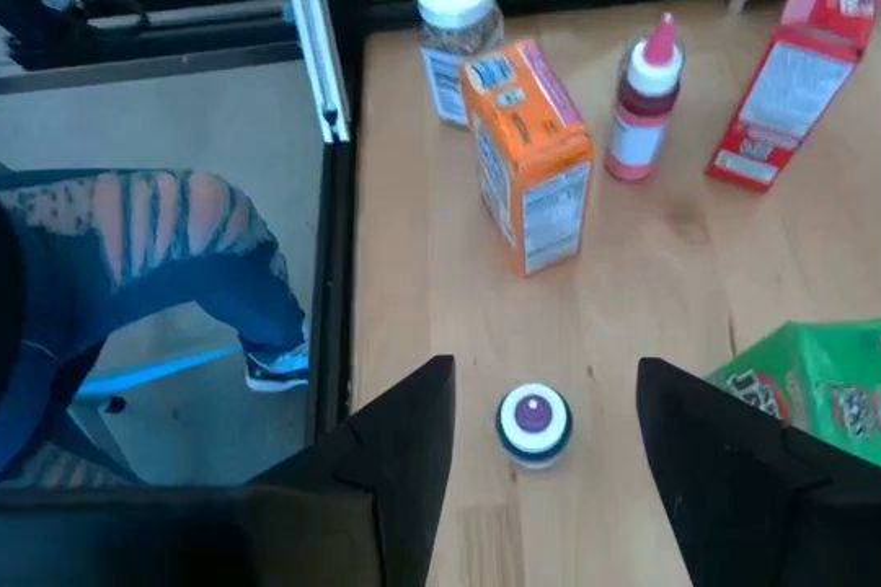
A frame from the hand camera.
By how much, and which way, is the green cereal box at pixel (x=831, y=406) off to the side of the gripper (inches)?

4.1 inches to the right

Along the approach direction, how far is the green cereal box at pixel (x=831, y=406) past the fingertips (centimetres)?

Around 6.3 centimetres

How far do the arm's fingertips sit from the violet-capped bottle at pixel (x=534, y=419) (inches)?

Around 4.1 inches

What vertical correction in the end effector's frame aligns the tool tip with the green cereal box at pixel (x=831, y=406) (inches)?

1.9 inches down

